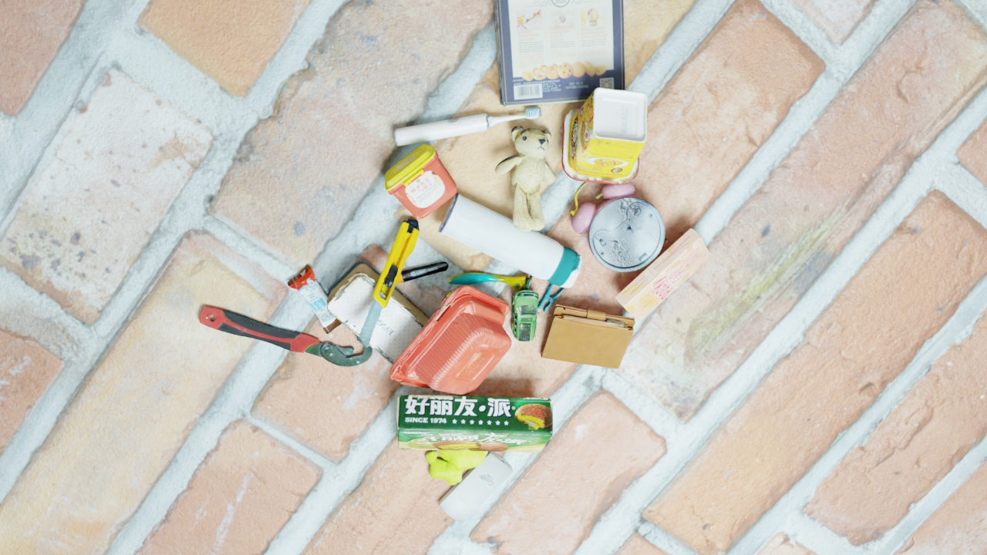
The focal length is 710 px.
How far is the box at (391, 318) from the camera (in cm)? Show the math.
Edge pixels: (340, 280), (410, 342)
Actual size across the line of sight ≈ 14.4 cm
Apparent size = √((410 − 340)² + (342 − 280)²) = 94 px
Depth = focal length × actual size ÷ apparent size = 710 × 14.4 ÷ 94 = 108.8 cm
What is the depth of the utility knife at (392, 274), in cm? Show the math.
Edge pixels: (415, 219), (361, 343)
Actual size across the line of sight ≈ 20.0 cm
Apparent size = √((415 − 361)² + (343 − 219)²) = 135 px
Depth = focal length × actual size ÷ apparent size = 710 × 20.0 ÷ 135 = 105.2 cm
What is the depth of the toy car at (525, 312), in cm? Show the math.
Edge pixels: (526, 289), (521, 341)
Actual size across the line of sight ≈ 8.4 cm
Apparent size = √((526 − 521)² + (341 − 289)²) = 52 px
Depth = focal length × actual size ÷ apparent size = 710 × 8.4 ÷ 52 = 114.7 cm
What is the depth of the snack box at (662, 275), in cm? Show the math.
Edge pixels: (625, 310), (702, 240)
Actual size across the line of sight ≈ 16.3 cm
Apparent size = √((702 − 625)² + (310 − 240)²) = 104 px
Depth = focal length × actual size ÷ apparent size = 710 × 16.3 ÷ 104 = 111.3 cm
